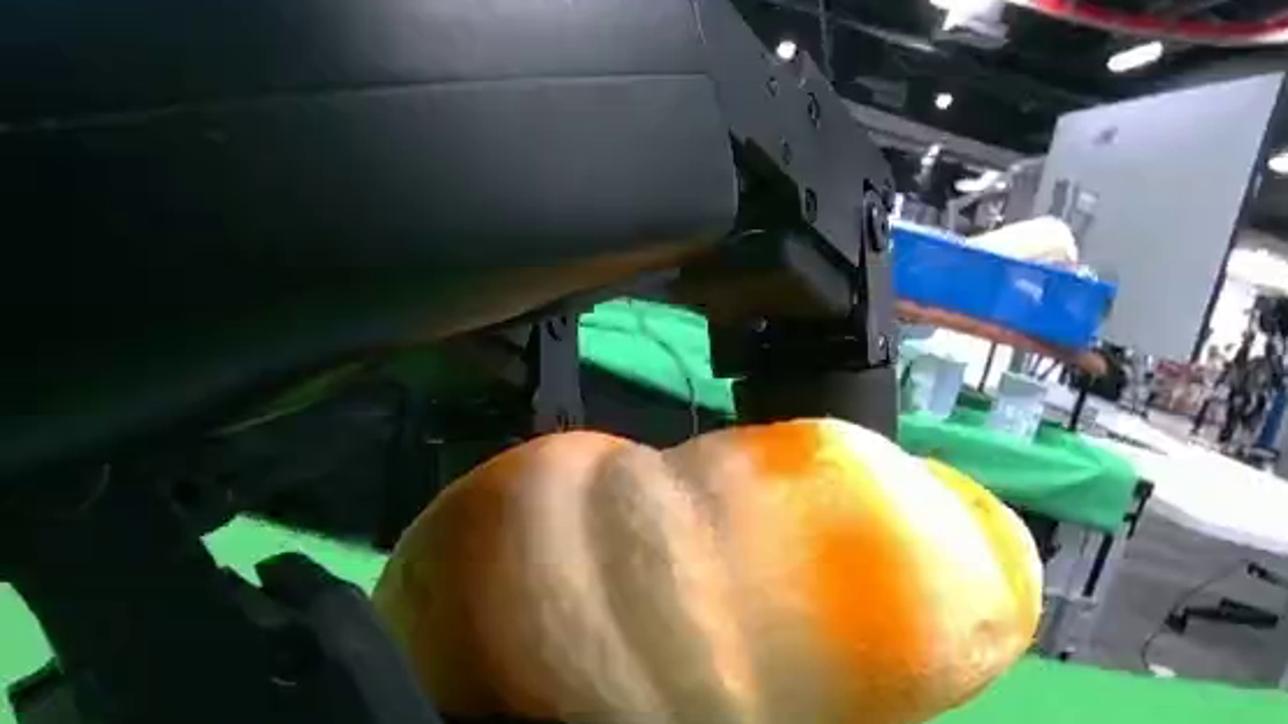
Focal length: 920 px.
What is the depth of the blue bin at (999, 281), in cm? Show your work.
Actual size: about 6.7 cm
Edge pixels: (987, 321), (1004, 256)
Size in the image = sqrt((1004 - 987)^2 + (321 - 256)^2) = 67 px
Distance = focal length * actual size / size in the image = 920 * 6.7 / 67 = 92.0 cm
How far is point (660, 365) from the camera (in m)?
0.82
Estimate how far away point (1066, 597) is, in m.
0.91
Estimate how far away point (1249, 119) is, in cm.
110.7
